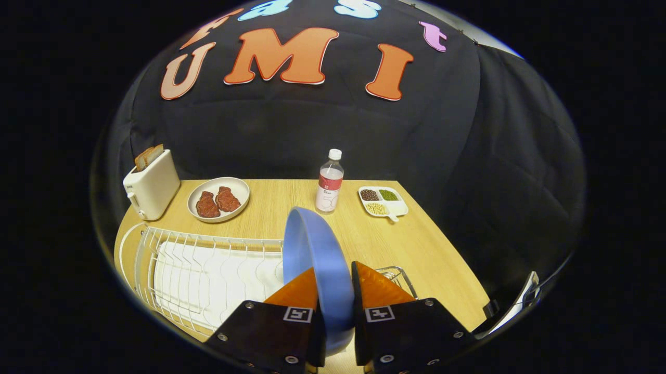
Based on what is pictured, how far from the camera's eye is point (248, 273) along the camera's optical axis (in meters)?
0.255

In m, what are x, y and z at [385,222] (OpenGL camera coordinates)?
(0.136, -0.092, -0.458)

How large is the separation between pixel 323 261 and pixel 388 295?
49 mm

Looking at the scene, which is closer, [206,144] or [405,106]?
[206,144]

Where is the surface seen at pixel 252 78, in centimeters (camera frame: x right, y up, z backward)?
(-26.2, 40.9, -35.4)

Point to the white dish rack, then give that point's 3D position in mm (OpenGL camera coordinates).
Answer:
[207,269], at (-253, -171, -226)

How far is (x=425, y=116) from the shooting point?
567 mm

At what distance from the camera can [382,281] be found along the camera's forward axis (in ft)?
0.332

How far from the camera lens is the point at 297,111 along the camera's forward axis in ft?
1.553

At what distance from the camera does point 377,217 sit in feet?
1.551

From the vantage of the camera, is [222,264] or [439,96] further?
[439,96]

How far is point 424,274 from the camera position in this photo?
0.313 m

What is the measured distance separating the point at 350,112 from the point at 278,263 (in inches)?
21.30

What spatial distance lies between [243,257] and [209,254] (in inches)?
3.22

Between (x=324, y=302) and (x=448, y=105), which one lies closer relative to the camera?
(x=324, y=302)

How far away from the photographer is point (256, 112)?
0.440m

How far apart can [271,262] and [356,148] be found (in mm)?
513

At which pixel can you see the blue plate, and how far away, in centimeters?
[317,259], 10.3 centimeters

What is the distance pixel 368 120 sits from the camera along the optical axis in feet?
1.778

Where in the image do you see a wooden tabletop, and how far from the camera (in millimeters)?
(416,244), 395 millimeters
